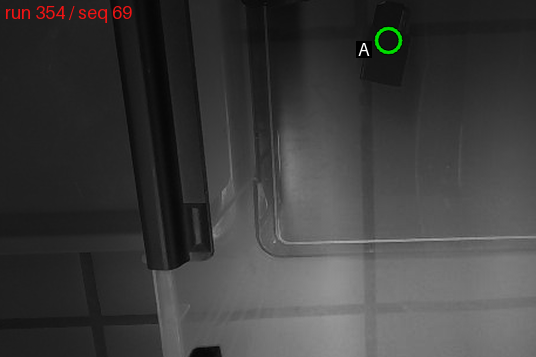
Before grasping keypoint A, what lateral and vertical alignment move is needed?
0.017 m to the right; 0.115 m up

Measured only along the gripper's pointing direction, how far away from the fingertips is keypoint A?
0.229 m

